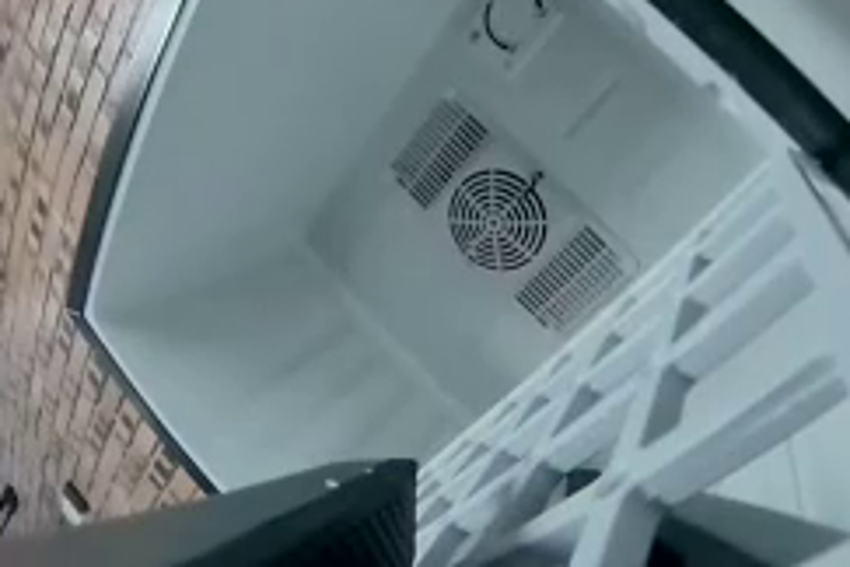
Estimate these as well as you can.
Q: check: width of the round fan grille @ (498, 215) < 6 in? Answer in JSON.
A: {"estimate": true}
